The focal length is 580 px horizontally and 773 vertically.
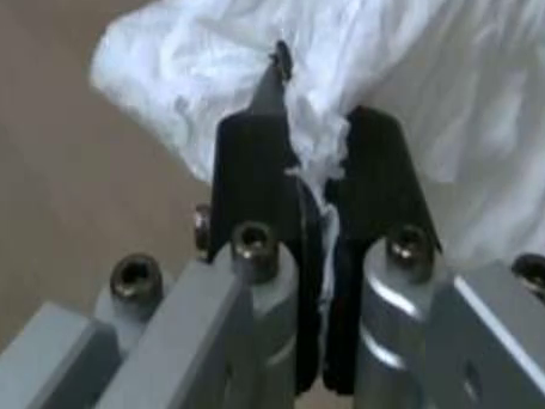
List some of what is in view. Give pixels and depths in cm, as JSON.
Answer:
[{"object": "white tissue", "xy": [384, 44], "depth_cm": 12.3}]

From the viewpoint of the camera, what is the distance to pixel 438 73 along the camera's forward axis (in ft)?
0.441

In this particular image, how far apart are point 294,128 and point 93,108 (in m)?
0.243

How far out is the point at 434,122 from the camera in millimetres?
140

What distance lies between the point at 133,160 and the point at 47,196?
0.046 meters

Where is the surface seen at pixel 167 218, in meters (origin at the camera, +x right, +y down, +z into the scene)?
(-0.052, 0.005, 0.284)

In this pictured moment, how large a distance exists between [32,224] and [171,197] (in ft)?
0.223

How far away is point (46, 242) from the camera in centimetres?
27.5

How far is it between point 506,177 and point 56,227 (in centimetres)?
21.0

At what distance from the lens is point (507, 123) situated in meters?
0.149

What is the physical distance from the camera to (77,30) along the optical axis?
1.263 feet

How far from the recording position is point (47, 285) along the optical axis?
26.1 cm

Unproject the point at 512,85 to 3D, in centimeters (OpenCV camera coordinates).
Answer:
(6.0, -2.3, 14.7)

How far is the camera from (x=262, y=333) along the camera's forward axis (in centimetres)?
9.3

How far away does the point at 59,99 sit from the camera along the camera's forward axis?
0.339m
